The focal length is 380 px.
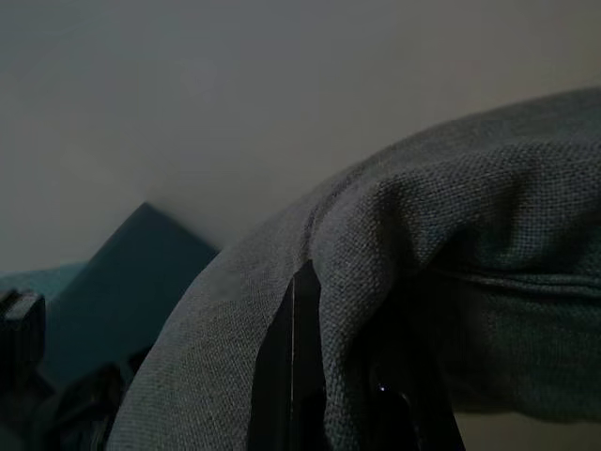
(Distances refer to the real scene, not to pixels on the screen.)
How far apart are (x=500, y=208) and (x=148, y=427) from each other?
10.1 cm

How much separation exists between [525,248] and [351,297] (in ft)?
0.12

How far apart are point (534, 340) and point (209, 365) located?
8.2cm

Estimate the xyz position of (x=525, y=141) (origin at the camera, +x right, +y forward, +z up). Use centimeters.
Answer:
(4.3, 7.2, 1.5)

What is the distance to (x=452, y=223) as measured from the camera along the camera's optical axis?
72 mm

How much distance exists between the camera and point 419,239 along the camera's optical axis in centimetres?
7.5

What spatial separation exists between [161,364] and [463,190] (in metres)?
0.10

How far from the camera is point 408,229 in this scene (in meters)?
0.08

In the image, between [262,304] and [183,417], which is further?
[262,304]

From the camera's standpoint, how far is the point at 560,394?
8.9 cm

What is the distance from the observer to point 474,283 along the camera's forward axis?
8.5 cm

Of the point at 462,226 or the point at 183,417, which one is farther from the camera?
the point at 183,417

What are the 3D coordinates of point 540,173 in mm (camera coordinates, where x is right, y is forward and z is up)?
(44, 70, 8)

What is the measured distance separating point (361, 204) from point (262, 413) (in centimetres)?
4.1

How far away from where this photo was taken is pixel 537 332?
0.09 meters

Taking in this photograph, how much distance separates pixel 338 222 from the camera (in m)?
0.08

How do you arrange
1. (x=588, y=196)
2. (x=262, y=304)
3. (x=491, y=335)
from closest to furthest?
(x=588, y=196), (x=491, y=335), (x=262, y=304)

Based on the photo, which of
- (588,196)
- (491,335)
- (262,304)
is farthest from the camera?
(262,304)

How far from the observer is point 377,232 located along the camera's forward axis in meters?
0.07

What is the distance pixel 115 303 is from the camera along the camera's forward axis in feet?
2.91

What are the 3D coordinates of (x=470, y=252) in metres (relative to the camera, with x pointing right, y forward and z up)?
(0.036, 0.080, -0.007)

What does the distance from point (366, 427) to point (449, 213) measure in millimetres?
41

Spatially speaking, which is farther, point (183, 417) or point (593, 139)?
point (183, 417)
